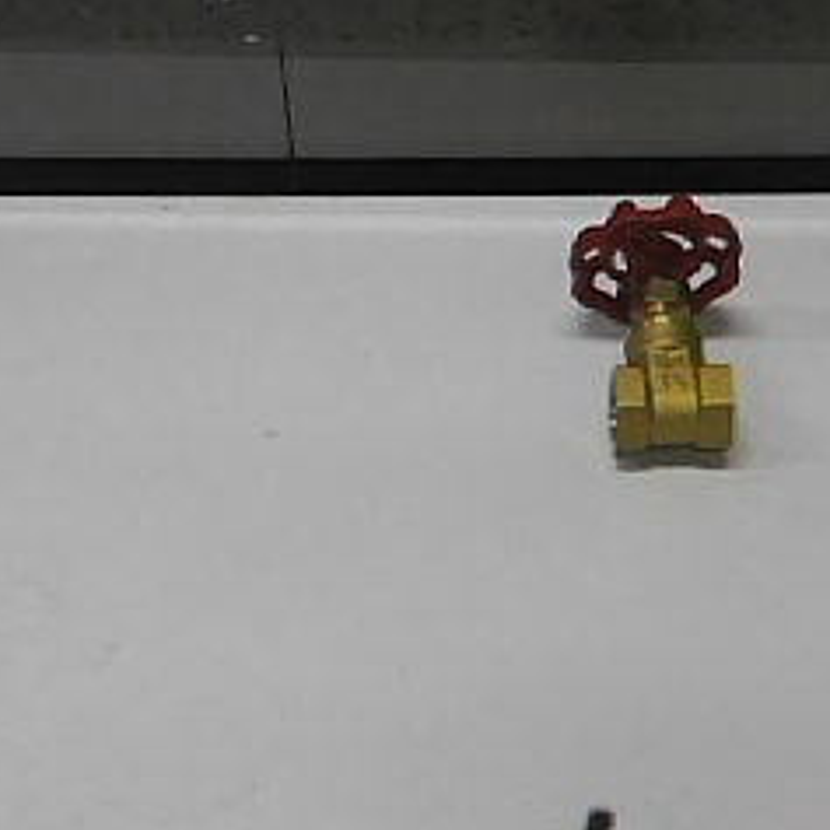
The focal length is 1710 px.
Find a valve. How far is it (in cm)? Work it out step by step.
Position in the image: (649, 271)
Endpoints: (656, 208), (656, 453)
Span in pixels = 453 − 208 = 245 px
Actual span ≈ 7.3 cm
Depth = focal length × actual span ÷ span in pixels = 1710 × 7.3 ÷ 245 = 51.0 cm
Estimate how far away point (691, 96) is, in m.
0.556
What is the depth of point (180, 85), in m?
0.545
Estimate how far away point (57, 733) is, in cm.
41.9
